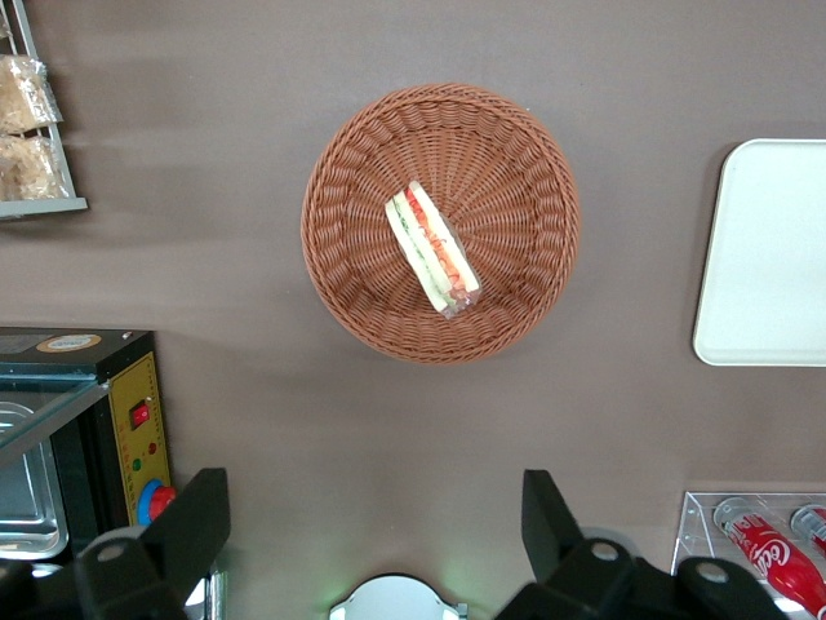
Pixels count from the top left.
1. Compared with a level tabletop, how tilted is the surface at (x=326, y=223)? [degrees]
59°
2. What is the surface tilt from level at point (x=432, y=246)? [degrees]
41°
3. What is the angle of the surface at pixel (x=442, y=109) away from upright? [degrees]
27°
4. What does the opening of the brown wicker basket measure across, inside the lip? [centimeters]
27.4 cm
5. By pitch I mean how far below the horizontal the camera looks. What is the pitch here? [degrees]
75°
